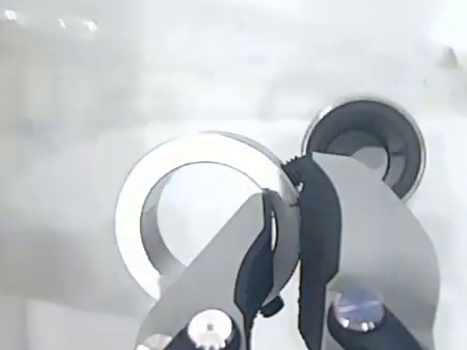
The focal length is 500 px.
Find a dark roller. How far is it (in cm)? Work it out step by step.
Position in the image: (405, 149)
Edge pixels: (320, 115), (424, 165)
Size in pixels = √((424 - 320)² + (165 - 115)²) = 115 px
Actual size ≈ 4.7 cm
Depth = focal length · actual size / size in pixels = 500 · 4.7 / 115 = 20.4 cm
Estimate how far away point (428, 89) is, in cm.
26.6
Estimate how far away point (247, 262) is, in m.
0.104
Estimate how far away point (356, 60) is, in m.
0.270
